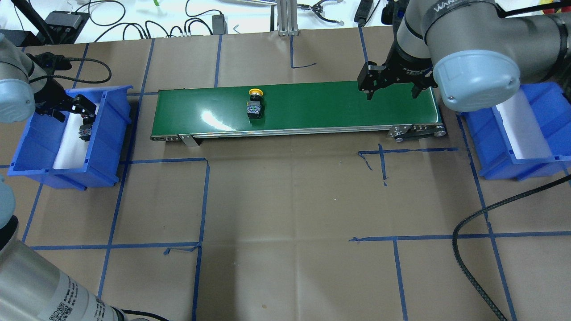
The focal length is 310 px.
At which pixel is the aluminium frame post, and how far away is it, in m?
(287, 26), 1.038 m
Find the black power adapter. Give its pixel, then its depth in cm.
(220, 25), 120.9 cm
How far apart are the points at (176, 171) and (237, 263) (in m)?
0.317
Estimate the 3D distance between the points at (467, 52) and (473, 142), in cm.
64.2
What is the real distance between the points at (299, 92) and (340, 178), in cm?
27.1
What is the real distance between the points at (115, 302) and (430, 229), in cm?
79.0
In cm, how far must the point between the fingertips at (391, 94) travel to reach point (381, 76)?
8.5
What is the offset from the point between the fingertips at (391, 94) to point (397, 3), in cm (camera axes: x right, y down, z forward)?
-3.4, -12.1, -13.2
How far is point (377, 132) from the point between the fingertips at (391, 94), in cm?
26.0
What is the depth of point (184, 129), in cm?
86.2
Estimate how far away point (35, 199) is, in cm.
87.1
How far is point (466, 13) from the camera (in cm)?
33.5
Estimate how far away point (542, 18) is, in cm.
32.9
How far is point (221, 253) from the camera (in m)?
0.782
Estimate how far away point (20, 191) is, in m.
0.893
